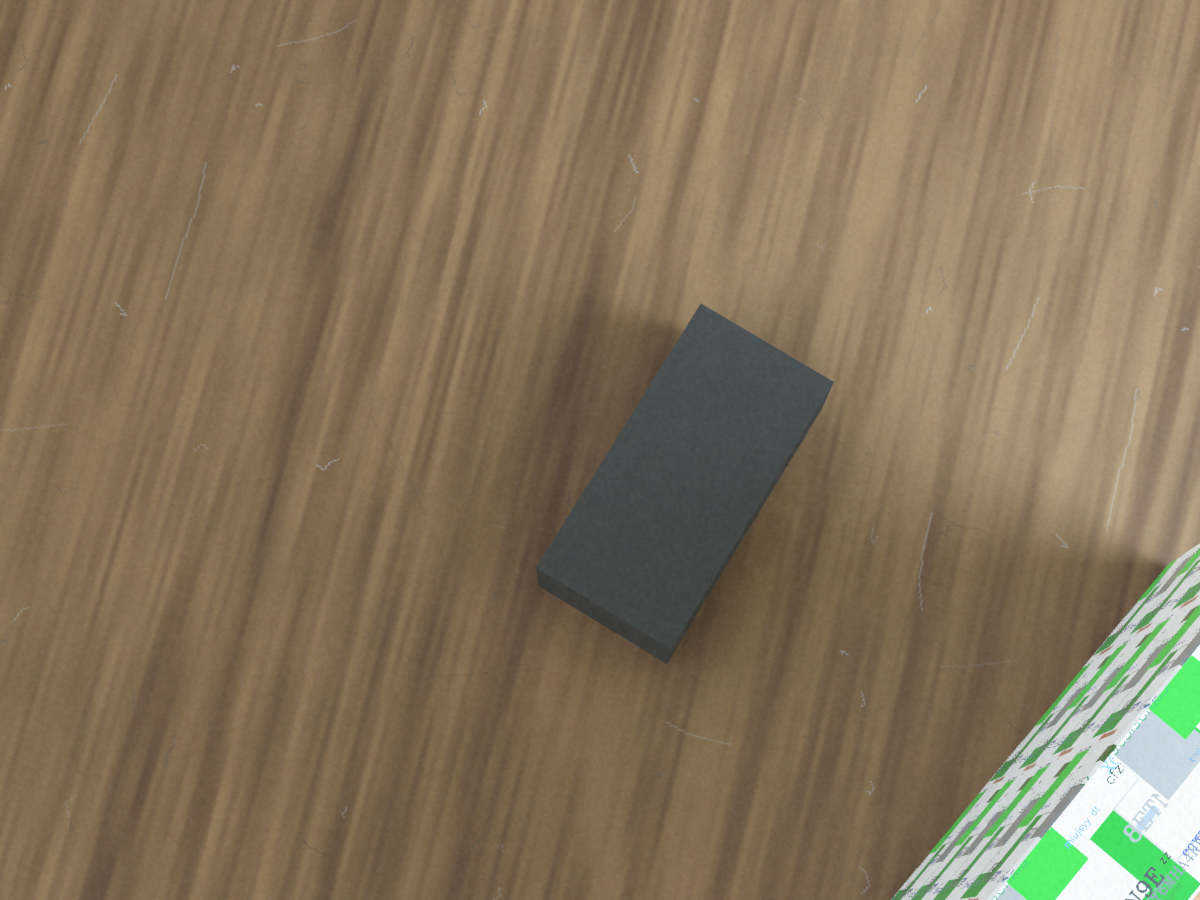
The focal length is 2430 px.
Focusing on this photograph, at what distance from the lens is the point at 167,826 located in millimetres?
774

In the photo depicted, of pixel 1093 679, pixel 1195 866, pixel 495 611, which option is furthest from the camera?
pixel 495 611

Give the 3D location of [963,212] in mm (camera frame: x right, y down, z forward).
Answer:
(122, -80, 817)

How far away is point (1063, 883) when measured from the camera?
56.4 cm

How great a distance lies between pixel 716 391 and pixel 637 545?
0.181ft

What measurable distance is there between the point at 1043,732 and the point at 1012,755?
0.035m

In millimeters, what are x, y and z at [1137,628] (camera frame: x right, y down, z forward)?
(160, 53, 725)

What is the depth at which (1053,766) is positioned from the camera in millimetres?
647

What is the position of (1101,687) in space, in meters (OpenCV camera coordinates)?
(0.142, 0.067, 0.690)

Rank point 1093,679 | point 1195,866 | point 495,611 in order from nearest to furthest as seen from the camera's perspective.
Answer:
point 1195,866 < point 1093,679 < point 495,611

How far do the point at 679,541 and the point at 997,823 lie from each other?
14.4 cm

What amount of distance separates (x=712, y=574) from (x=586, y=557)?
3.9 cm

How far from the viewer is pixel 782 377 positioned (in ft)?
2.512

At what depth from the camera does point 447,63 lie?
2.712 feet

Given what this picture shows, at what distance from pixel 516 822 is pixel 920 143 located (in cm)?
26.4

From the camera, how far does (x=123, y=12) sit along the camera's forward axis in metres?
0.830

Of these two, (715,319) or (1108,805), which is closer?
(1108,805)

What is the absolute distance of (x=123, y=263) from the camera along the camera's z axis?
81.2 cm

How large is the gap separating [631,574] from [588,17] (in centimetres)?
20.2

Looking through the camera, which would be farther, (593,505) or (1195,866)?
(593,505)

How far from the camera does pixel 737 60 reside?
828 mm

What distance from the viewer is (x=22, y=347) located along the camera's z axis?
80.5 centimetres
